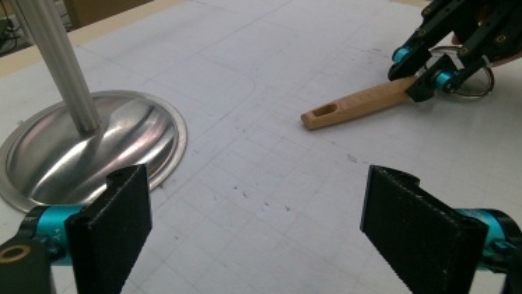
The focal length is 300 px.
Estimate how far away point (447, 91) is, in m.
0.264
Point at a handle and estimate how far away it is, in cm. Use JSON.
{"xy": [386, 94], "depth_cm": 27.0}
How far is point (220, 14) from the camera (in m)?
0.441
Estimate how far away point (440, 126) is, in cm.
26.8
